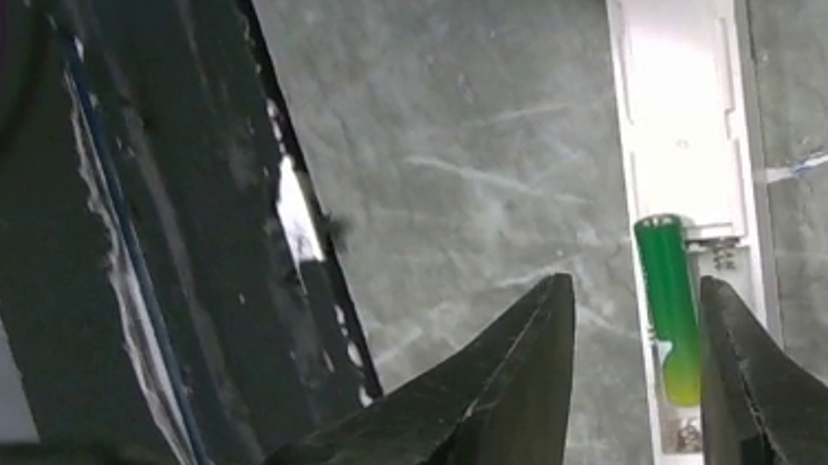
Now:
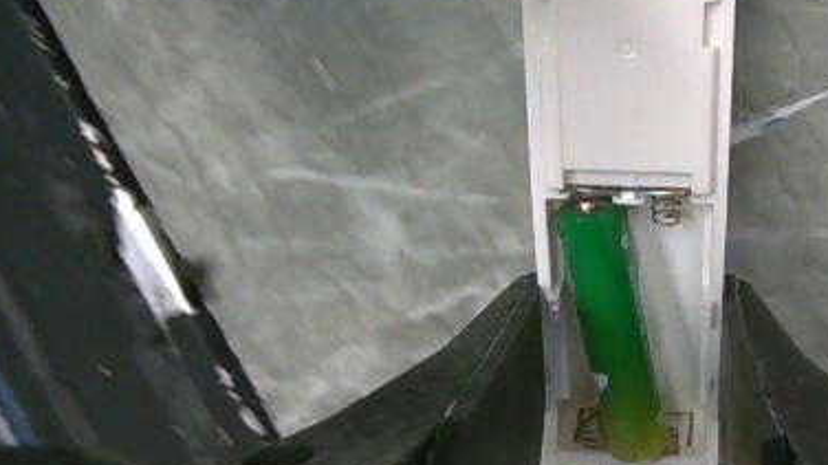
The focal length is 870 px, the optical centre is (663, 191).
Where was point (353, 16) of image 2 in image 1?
[496, 49]
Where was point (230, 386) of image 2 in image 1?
[342, 324]
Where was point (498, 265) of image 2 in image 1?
[577, 252]
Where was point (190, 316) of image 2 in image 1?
[321, 262]
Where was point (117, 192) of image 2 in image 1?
[283, 158]
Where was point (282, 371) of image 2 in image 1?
[387, 316]
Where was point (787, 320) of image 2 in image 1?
[794, 322]
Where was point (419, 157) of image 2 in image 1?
[528, 160]
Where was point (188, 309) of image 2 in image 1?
[320, 257]
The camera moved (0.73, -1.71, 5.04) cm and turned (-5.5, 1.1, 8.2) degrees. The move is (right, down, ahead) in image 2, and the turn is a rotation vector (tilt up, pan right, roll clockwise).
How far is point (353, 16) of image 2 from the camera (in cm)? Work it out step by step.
Same point in image 1: (496, 49)
Lens distortion: small
Corrected for the turn = (496, 49) rotated by (5.5, -1.1, -8.2) degrees = (450, -12)
Parallax in x = 450 − 353 = 97 px
Pixels from centre = 450 − 663 = -213 px
Depth = (focal length × move right − pixels from centre × move ahead) ÷ parallax = (870 × 0.73 − (-213) × 5.04) ÷ 97 = (635.1 − (-1073.52)) ÷ 97 = 1708.62 ÷ 97 = 17.6 cm
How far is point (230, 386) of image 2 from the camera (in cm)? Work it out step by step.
Same point in image 1: (342, 324)
Lens distortion: small
Corrected for the turn = (342, 324) rotated by (5.5, -1.1, -8.2) degrees = (343, 286)
Parallax in x = 343 − 230 = 113 px
Pixels from centre = 343 − 663 = -320 px
Depth = (focal length × move right − pixels from centre × move ahead) ÷ parallax = (870 × 0.73 − (-320) × 5.04) ÷ 113 = (635.1 − (-1612.8)) ÷ 113 = 2247.9 ÷ 113 = 19.9 cm
